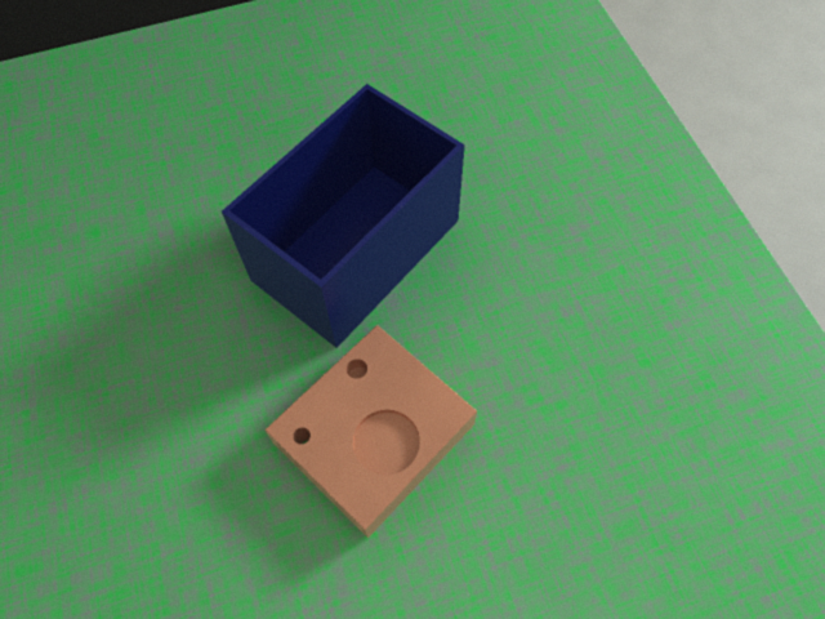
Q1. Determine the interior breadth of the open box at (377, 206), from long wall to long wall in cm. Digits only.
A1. 7

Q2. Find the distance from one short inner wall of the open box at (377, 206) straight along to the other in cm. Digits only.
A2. 11

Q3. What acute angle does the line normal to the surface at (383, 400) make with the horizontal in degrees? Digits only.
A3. 90

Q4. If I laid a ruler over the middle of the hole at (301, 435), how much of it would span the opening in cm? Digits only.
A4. 1

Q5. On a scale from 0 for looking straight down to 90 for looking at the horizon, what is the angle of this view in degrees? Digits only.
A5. 27

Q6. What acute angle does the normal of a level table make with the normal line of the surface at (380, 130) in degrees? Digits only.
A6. 90

